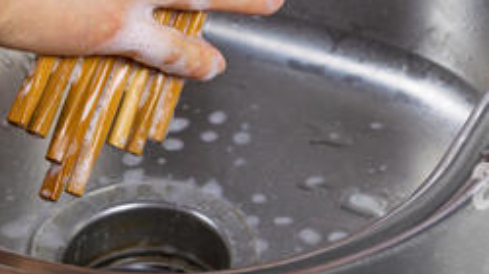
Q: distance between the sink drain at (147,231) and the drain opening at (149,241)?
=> around 5mm
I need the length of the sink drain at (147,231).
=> around 109mm
